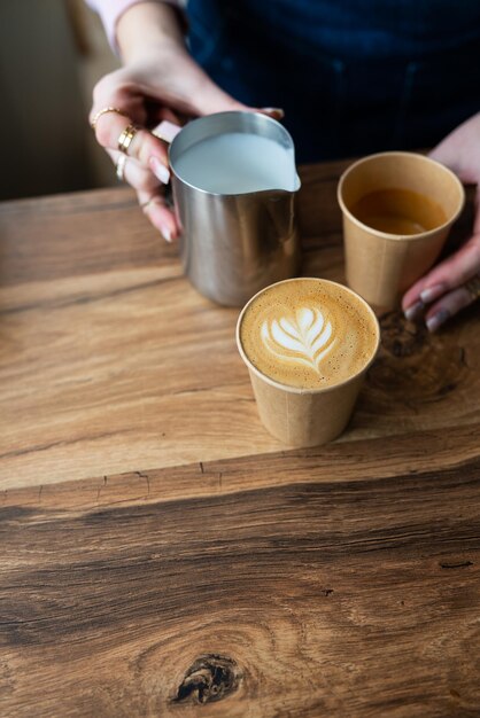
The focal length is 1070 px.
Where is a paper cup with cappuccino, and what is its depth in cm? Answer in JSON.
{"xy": [307, 357], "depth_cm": 60.1}
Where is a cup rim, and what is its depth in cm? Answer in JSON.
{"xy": [300, 388], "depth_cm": 58.9}
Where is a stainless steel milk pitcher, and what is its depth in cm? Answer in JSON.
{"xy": [235, 221], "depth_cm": 63.9}
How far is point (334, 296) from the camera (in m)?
0.629
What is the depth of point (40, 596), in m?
0.594
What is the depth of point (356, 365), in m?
0.596
